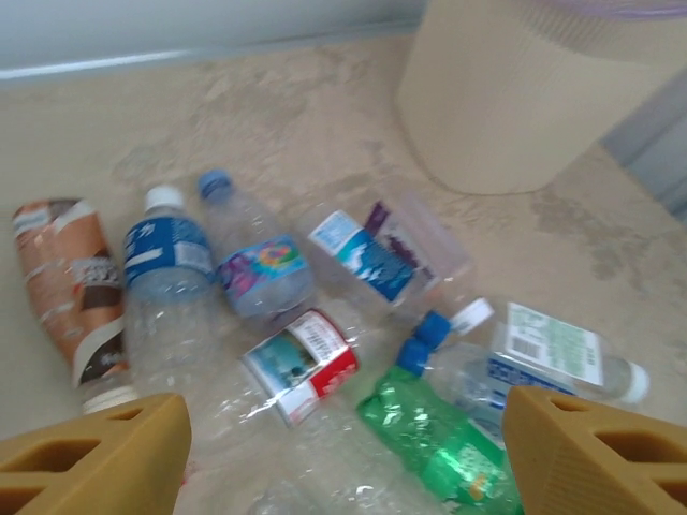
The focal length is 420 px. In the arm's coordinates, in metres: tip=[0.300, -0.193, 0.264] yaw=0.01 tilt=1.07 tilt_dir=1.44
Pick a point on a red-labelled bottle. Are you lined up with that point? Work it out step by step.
Red-labelled bottle: at (302, 366)
Going straight down, the gripper lands at: (251, 493)
Gap right in the image ≈ 0.020 m
Gap up in the image ≈ 0.072 m
Image right, in the arm's axes = (cos(yaw), sin(yaw)) = (cos(0.01), sin(0.01)) = (1.000, 0.010)
Image up, in the arm's axes = (-sin(yaw), cos(yaw)) = (-0.010, 1.000)
Move = gap right · image right + gap up · image up = 0.020 · (1.000, 0.010) + 0.072 · (-0.010, 1.000) = (0.019, 0.072) m
New position = tip + move = (0.300, -0.193) + (0.019, 0.072) = (0.319, -0.121) m
Length of the move = √(0.019² + 0.072²) = 0.074 m
Lined up (within 0.02 m)? 0.074 ≥ 0.02, so no
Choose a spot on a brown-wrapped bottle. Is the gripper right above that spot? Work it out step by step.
Brown-wrapped bottle: at (70, 291)
Going straight down, the gripper lands at: (251, 493)
Gap right in the image ≈ -0.140 m
Gap up in the image ≈ 0.111 m
Image right, in the arm's axes = (cos(yaw), sin(yaw)) = (cos(0.01), sin(0.01)) = (1.000, 0.010)
Image up, in the arm's axes = (-sin(yaw), cos(yaw)) = (-0.010, 1.000)
Move = gap right · image right + gap up · image up = -0.140 · (1.000, 0.010) + 0.111 · (-0.010, 1.000) = (-0.141, 0.110) m
New position = tip + move = (0.300, -0.193) + (-0.141, 0.110) = (0.159, -0.083) m
Length of the move = √((-0.141)² + 0.110²) = 0.179 m
Lined up (within 0.02 m)? 0.179 ≥ 0.02, so no
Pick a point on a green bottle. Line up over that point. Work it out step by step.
Green bottle: at (446, 444)
Going straight down, the gripper lands at: (251, 493)
Gap right in the image ≈ 0.125 m
Gap up in the image ≈ 0.030 m
Image right, in the arm's axes = (cos(yaw), sin(yaw)) = (cos(0.01), sin(0.01)) = (1.000, 0.010)
Image up, in the arm's axes = (-sin(yaw), cos(yaw)) = (-0.010, 1.000)
Move = gap right · image right + gap up · image up = 0.125 · (1.000, 0.010) + 0.030 · (-0.010, 1.000) = (0.125, 0.031) m
New position = tip + move = (0.300, -0.193) + (0.125, 0.031) = (0.425, -0.162) m
Length of the move = √(0.125² + 0.031²) = 0.129 m
Already lined up (within 0.02 m)? 0.129 ≥ 0.02, so no
